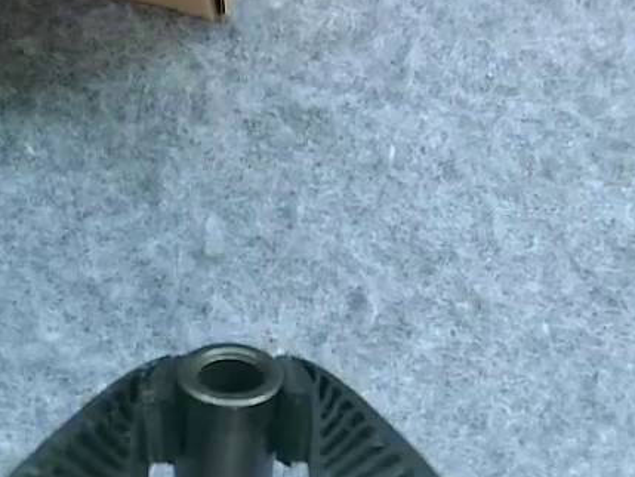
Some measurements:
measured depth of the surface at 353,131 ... 18.5 centimeters
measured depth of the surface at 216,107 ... 18.5 centimeters
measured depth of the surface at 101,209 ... 18.1 centimeters
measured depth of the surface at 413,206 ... 18.2 centimeters
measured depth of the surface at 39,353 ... 17.5 centimeters
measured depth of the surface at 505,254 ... 18.1 centimeters
